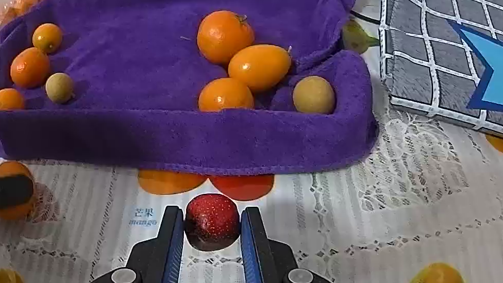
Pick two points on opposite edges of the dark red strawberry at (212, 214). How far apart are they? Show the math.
Real size ≈ 2.2 cm
Opposite edges: (212, 193), (212, 250)
Size in pixels = 250 - 193 = 57 px
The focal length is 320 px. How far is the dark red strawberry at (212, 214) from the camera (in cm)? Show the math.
Depth = focal length × real size / size in pixels = 320 × 2.2 / 57 = 12.4 cm
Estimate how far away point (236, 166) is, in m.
0.175
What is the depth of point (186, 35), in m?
0.275
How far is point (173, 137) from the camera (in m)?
0.174
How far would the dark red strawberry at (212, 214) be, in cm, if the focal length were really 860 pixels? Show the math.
Depth = focal length × real size / size in pixels = 860 × 2.2 / 57 = 33.2 cm
